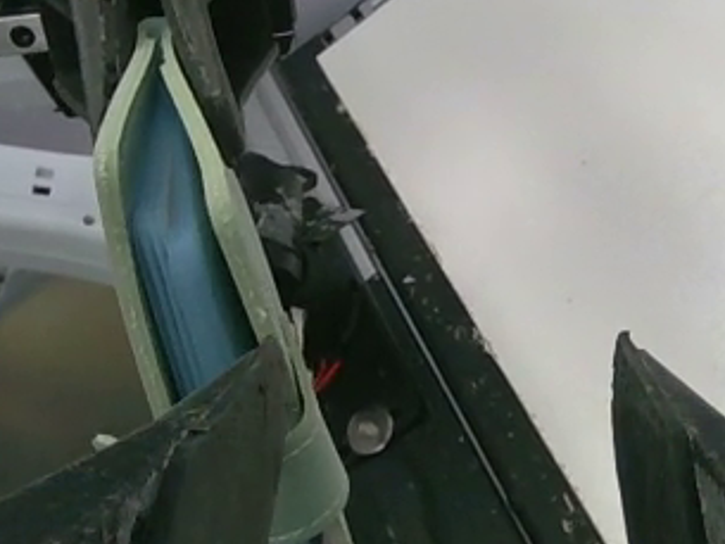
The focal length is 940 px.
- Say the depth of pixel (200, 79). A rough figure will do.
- It's 181mm away.
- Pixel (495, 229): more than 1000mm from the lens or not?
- no
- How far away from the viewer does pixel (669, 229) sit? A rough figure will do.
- I'd say 508mm.
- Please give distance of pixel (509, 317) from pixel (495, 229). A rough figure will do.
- My estimate is 63mm.
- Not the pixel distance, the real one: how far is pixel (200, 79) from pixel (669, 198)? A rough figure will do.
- roughly 393mm
